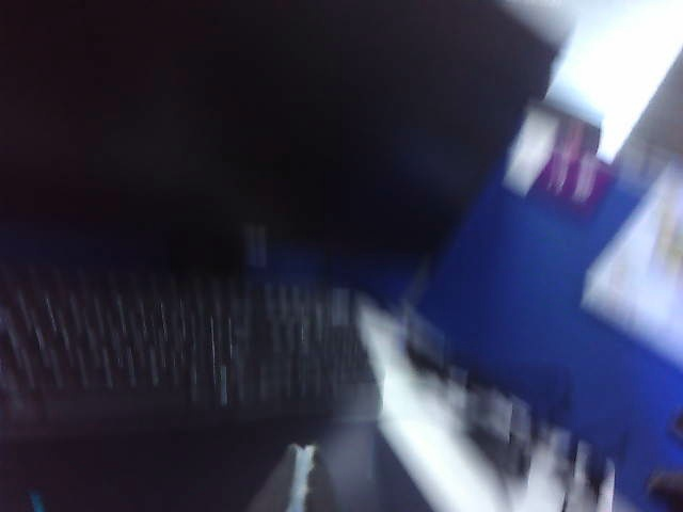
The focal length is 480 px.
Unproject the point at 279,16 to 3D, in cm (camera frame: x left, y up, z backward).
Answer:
(5.8, 19.6, -39.5)

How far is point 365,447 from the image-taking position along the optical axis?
474 millimetres

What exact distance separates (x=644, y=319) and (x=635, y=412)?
0.389ft

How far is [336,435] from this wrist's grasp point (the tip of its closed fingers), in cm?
40.0

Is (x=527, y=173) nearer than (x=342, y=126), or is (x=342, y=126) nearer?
(x=342, y=126)

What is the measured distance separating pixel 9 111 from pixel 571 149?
67.2 centimetres

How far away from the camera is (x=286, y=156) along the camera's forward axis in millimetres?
469

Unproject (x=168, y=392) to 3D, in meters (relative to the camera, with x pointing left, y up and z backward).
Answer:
(0.160, -0.118, -0.427)

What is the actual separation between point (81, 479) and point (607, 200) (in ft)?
2.19

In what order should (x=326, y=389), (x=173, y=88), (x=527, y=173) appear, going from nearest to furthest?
(x=173, y=88)
(x=326, y=389)
(x=527, y=173)

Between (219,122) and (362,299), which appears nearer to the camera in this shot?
(219,122)

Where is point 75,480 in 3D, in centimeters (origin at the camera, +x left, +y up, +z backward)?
(18.7, -15.1, -32.9)

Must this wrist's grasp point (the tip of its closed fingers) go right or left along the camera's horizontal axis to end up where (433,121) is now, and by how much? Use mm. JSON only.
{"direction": "right", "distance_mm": 103}

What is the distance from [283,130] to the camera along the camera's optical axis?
1.486 ft

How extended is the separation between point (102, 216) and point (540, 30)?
0.50 metres

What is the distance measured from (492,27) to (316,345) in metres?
0.40

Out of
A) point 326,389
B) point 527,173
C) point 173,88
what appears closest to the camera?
point 173,88

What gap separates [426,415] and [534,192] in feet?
1.26

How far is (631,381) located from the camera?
0.63 metres

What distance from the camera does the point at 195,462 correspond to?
382mm

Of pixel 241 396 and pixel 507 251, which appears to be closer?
pixel 241 396

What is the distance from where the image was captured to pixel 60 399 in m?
0.37

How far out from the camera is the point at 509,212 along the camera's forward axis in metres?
0.78

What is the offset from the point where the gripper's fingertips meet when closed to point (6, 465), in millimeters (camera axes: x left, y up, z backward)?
(217, -100, -223)

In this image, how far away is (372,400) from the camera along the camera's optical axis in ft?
1.88

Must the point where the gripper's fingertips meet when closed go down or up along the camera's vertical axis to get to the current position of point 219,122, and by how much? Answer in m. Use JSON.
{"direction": "up", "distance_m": 0.154}

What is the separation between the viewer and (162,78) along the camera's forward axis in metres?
0.38
